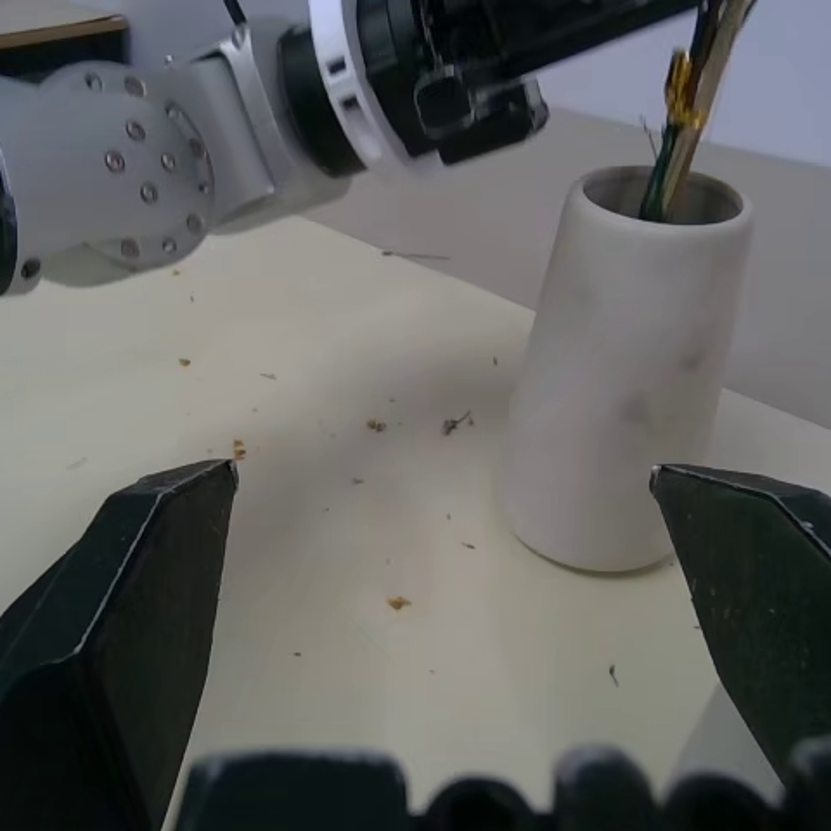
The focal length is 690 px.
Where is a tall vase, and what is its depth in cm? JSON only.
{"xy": [618, 390], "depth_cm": 22.0}
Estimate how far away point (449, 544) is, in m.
0.29
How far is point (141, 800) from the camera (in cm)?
6.4
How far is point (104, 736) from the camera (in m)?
0.06
